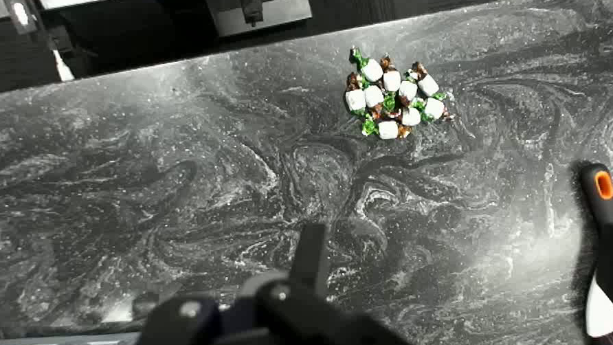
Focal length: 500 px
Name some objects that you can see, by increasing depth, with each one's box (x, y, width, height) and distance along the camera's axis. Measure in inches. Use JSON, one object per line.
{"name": "wrapped candy", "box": [345, 73, 21, 42], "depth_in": 22.8}
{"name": "wrapped candy", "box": [350, 47, 33, 35], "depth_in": 23.1}
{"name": "wrapped candy", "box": [364, 85, 20, 23], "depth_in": 23.2}
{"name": "wrapped candy", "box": [380, 56, 21, 36], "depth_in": 23.3}
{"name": "wrapped candy", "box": [377, 120, 22, 20], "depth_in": 23.4}
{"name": "wrapped candy", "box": [412, 62, 27, 35], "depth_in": 23.6}
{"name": "wrapped candy", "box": [399, 80, 19, 20], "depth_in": 23.6}
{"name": "wrapped candy", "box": [401, 107, 20, 19], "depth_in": 23.7}
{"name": "wrapped candy", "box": [423, 98, 22, 22], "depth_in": 23.9}

